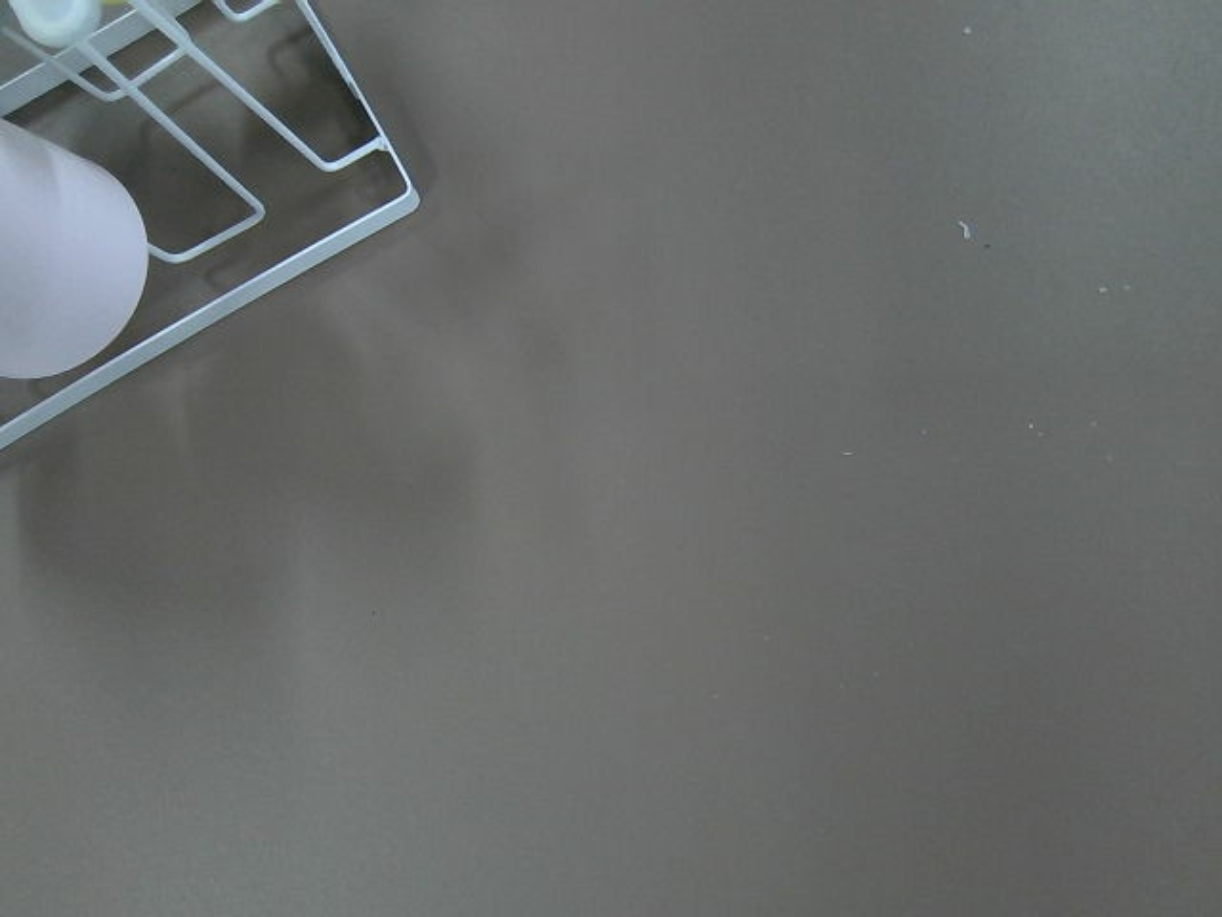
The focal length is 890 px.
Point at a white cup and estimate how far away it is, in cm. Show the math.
Pixel: (73, 243)
Edges: (74, 153), (74, 365)
Size in the image = 365 - 153 = 212 px
True size: about 6.4 cm
Depth = focal length * true size / size in the image = 890 * 6.4 / 212 = 26.9 cm
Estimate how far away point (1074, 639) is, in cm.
35.1
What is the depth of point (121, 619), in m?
0.36
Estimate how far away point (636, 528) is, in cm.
35.8
